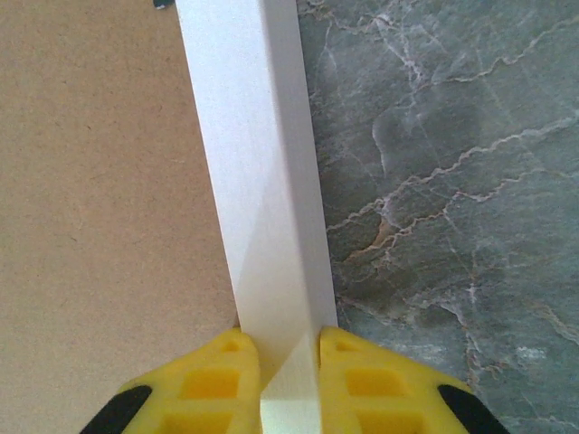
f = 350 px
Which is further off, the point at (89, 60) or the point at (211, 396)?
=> The point at (89, 60)
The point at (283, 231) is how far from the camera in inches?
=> About 3 in
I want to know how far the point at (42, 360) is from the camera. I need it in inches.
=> About 6 in
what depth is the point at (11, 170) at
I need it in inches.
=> About 5 in
